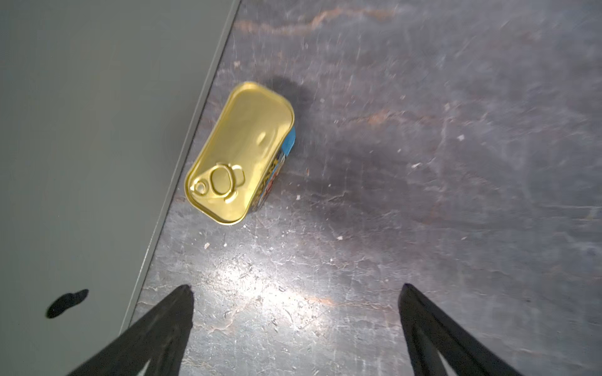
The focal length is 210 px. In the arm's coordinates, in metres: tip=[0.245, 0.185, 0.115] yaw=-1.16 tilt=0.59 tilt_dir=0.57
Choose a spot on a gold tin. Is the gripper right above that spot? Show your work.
Gold tin: at (233, 173)
Going straight down, the gripper lands at: (305, 250)
Offset right in the picture ≈ -0.052 m
Offset up in the picture ≈ 0.063 m
Picture right, in the arm's axes = (cos(yaw), sin(yaw)) = (cos(-1.16), sin(-1.16)) = (0.399, -0.917)
Picture up, in the arm's axes = (-sin(yaw), cos(yaw)) = (0.917, 0.399)
Move = offset right × picture right + offset up × picture up = -0.052 × (0.399, -0.917) + 0.063 × (0.917, 0.399) = (0.037, 0.073) m
Goal = tip + move = (0.245, 0.185) + (0.037, 0.073) = (0.282, 0.258) m
Length of the move = √(0.037² + 0.073²) = 0.082 m
Lined up (within 0.02 m)? 0.082 ≥ 0.02, so no
